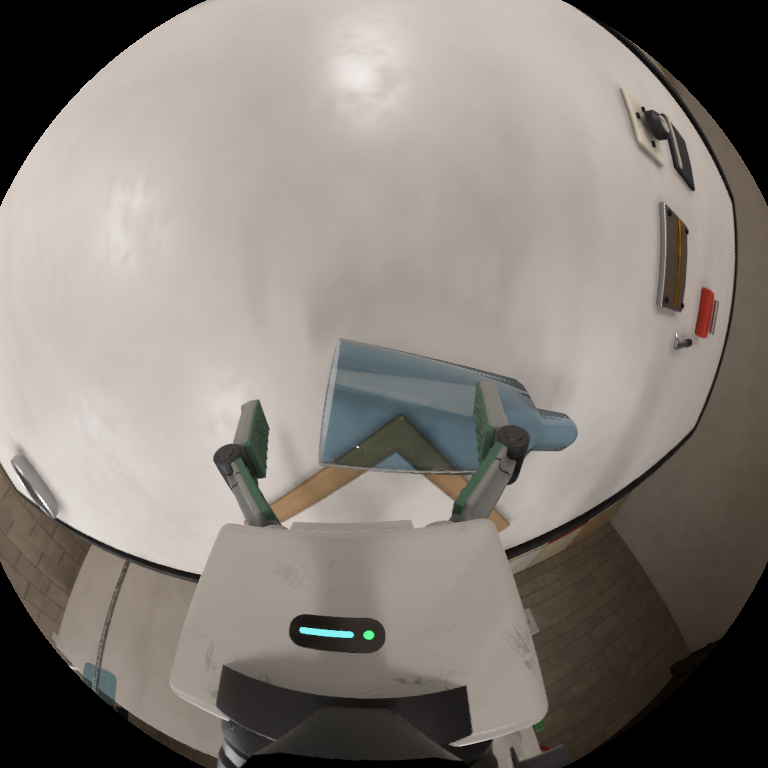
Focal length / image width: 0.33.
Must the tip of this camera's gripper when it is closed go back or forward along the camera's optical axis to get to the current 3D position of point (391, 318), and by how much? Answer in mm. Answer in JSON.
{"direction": "forward", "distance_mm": 43}

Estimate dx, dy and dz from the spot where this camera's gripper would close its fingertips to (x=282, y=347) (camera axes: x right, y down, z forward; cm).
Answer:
(-7.4, -4.4, 4.0)

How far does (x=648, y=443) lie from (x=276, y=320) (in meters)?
0.898

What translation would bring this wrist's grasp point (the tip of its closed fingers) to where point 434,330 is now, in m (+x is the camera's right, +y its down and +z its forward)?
(0.053, -0.060, 0.052)

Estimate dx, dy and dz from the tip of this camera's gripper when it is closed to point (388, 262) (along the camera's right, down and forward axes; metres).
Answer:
(0.014, -0.107, 0.022)

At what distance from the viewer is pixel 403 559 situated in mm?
47

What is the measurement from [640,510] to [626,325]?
5880 mm

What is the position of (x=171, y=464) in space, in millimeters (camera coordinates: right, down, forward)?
(-271, 103, 234)

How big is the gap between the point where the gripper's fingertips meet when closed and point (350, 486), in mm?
146

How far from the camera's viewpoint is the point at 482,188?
0.516 feet

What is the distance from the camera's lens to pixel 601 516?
3.025m

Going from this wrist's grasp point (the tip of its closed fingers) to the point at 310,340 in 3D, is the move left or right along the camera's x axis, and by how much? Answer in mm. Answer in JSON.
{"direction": "left", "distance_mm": 49}

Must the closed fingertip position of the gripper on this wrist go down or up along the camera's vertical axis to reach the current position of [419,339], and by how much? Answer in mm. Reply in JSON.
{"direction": "up", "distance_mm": 52}

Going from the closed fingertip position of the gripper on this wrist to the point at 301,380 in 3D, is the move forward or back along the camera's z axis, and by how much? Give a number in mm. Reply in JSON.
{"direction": "forward", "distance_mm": 55}

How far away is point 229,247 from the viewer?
153mm

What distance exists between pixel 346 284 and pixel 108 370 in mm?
293

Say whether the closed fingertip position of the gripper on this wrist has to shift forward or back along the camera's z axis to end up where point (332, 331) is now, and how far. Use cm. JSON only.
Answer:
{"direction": "forward", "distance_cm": 4.1}

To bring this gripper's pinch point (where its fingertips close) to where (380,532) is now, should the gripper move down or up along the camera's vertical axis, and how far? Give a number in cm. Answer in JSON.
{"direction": "down", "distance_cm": 2.2}

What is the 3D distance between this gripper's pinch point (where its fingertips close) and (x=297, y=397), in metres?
0.092

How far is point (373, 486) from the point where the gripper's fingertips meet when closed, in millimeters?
148
